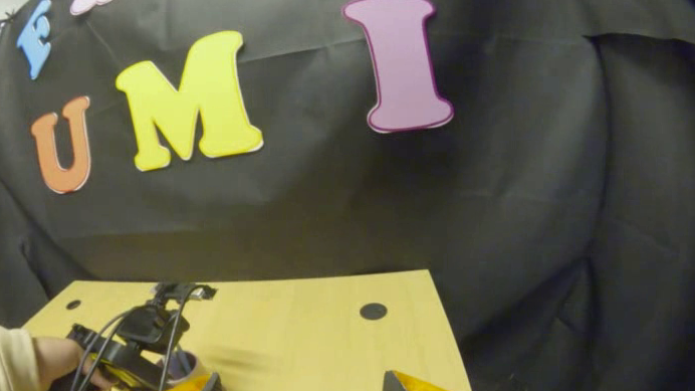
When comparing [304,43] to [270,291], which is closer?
[304,43]

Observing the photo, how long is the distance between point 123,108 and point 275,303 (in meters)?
0.668

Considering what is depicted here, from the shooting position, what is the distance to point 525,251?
24.97 inches

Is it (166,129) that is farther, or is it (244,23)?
(166,129)

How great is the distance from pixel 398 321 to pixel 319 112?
45.8 centimetres

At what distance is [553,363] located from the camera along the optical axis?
0.637 m

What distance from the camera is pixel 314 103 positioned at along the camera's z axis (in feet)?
1.899

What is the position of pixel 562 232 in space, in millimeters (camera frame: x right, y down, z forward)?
(491, 72, 608)

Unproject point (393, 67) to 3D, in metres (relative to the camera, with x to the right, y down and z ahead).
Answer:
(0.087, -0.261, 0.536)

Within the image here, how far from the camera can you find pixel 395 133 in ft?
1.906

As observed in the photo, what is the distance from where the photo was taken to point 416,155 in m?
0.595

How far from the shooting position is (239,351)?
0.493m

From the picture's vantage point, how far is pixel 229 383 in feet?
1.346

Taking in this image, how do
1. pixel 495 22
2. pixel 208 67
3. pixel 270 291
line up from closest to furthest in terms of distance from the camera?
pixel 495 22 < pixel 208 67 < pixel 270 291

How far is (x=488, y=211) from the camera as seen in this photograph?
62.0 cm

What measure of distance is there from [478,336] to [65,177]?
132.1 cm

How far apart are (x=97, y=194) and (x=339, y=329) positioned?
2.519 feet

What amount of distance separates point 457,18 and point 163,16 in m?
0.643

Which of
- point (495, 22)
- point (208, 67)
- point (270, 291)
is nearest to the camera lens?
point (495, 22)

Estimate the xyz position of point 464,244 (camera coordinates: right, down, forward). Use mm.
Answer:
(252, 111, 651)

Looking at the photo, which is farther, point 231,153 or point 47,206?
point 47,206

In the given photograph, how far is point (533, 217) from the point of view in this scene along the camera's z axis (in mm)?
609

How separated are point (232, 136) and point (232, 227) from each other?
231 mm
